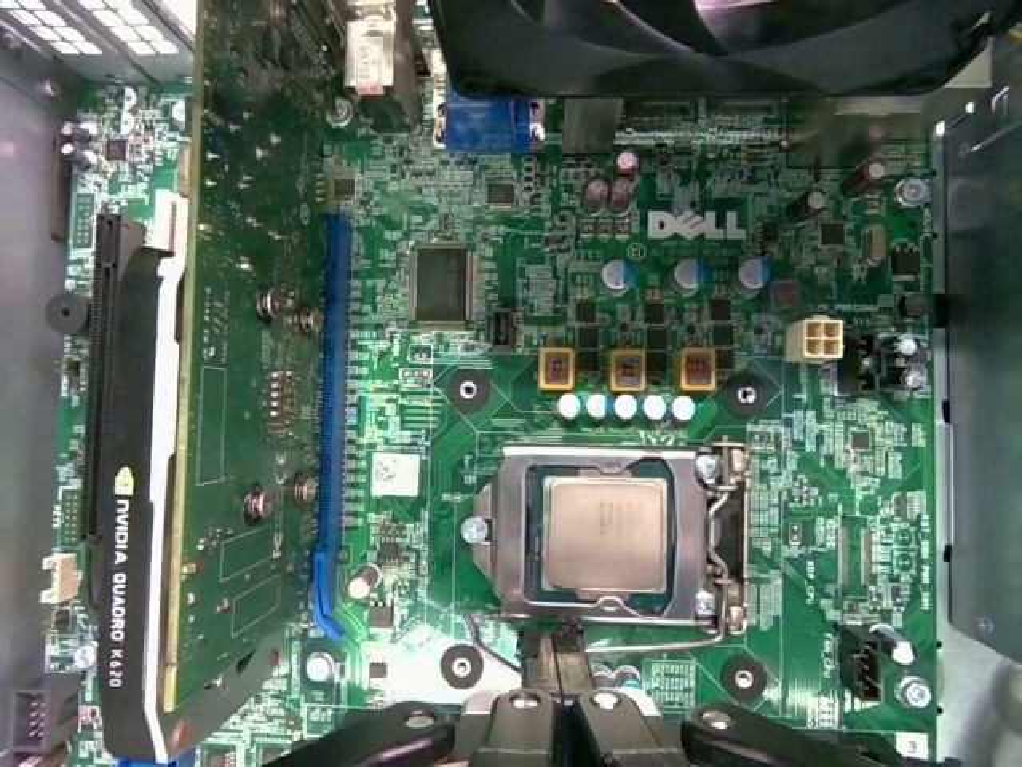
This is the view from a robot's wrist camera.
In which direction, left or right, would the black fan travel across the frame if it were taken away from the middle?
Right.
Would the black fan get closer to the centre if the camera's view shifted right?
Yes.
